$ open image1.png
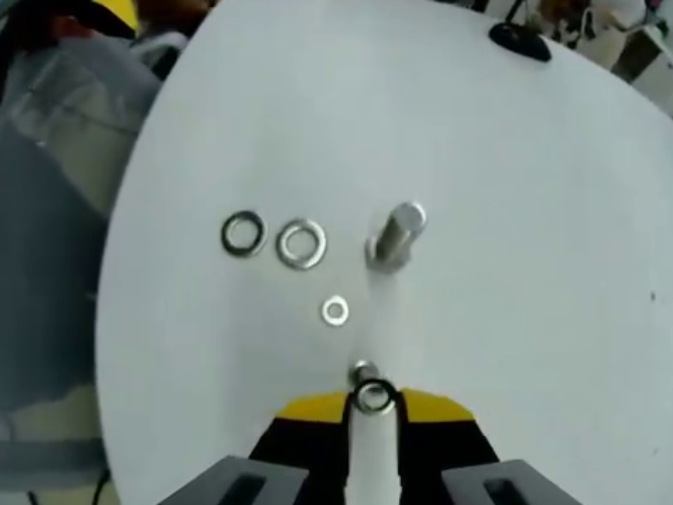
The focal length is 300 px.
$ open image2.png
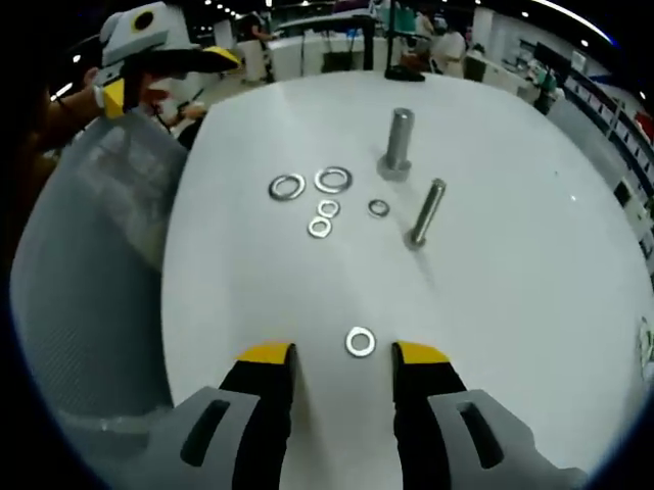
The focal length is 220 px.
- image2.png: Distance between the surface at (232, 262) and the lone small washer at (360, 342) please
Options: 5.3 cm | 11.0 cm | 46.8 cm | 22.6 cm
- 11.0 cm
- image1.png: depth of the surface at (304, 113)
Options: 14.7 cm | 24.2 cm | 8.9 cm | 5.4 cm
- 24.2 cm
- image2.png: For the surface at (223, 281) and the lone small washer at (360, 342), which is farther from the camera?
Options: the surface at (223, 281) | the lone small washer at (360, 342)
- the surface at (223, 281)
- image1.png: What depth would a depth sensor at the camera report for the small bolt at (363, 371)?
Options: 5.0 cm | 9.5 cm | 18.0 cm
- 18.0 cm
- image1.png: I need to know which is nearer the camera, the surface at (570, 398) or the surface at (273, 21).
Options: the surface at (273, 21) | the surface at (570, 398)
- the surface at (570, 398)
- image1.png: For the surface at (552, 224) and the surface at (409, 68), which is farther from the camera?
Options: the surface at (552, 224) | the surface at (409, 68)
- the surface at (409, 68)
